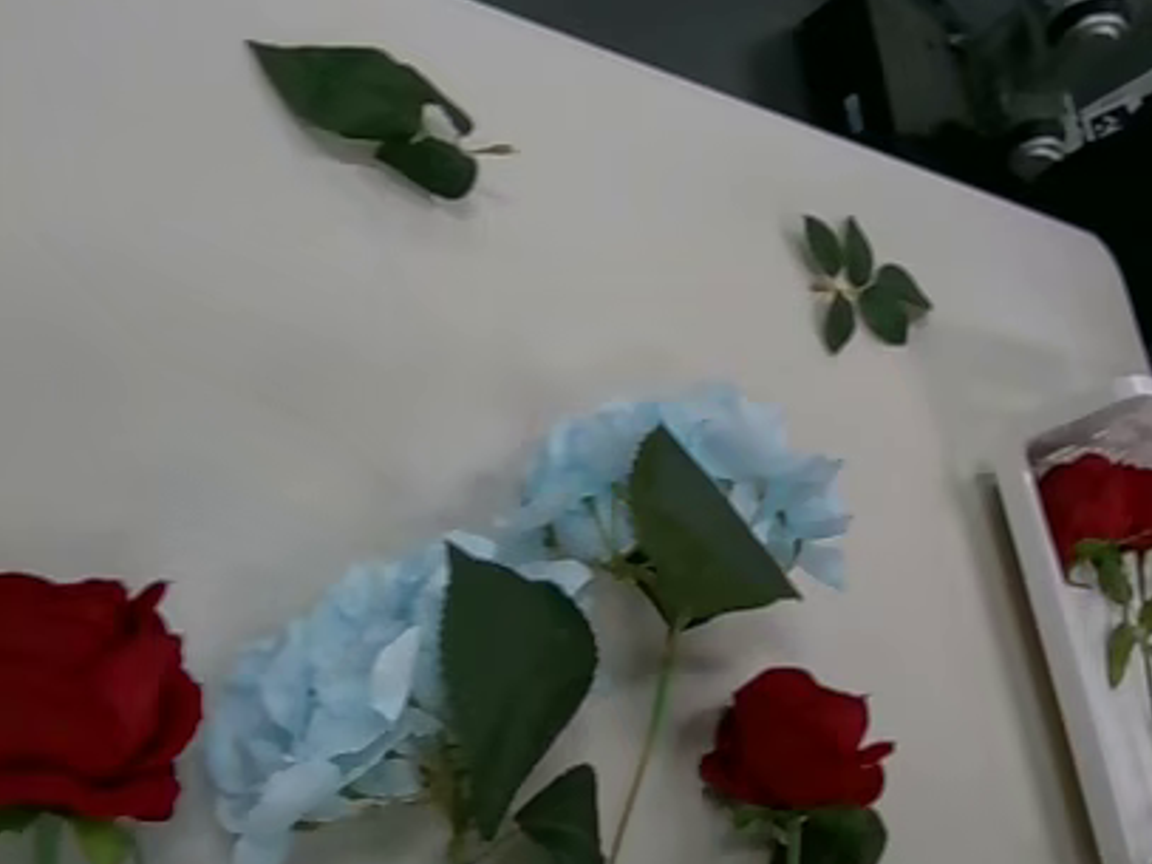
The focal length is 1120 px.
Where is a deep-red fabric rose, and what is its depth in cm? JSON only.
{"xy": [77, 701], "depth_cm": 29.3}
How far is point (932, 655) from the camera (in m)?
0.70
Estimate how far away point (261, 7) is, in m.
0.47
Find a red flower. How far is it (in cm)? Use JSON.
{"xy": [1079, 499], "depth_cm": 76.1}
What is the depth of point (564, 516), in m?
0.47
